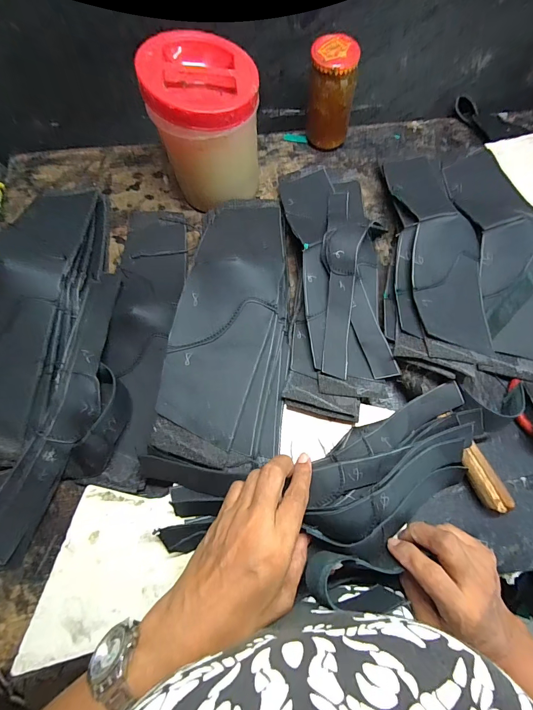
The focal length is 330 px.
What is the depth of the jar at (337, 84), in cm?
45.7
